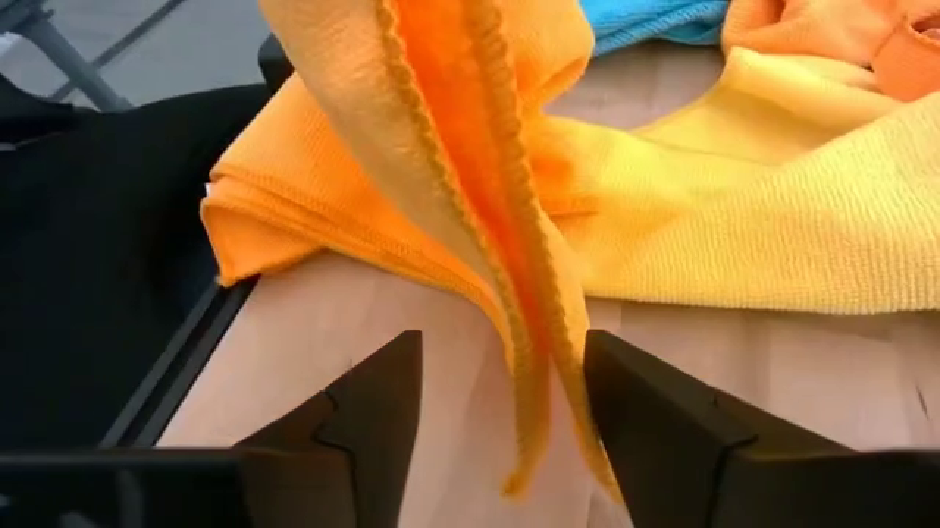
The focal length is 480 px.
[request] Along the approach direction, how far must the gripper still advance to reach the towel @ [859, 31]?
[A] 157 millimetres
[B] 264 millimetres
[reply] [A]
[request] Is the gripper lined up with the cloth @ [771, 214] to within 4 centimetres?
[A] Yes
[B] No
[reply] [B]
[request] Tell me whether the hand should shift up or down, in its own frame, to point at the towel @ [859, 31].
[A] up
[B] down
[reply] [A]
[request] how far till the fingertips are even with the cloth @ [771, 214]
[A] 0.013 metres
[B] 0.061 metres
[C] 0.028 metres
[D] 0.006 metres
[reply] [B]
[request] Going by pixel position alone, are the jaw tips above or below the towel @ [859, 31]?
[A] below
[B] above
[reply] [A]
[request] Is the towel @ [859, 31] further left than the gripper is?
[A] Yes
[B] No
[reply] [B]
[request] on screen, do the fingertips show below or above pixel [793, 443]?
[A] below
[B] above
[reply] [B]
